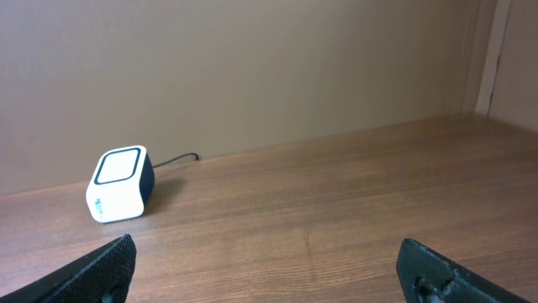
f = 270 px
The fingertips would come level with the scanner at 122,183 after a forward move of twelve inches.
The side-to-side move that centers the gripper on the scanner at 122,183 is nine inches left.
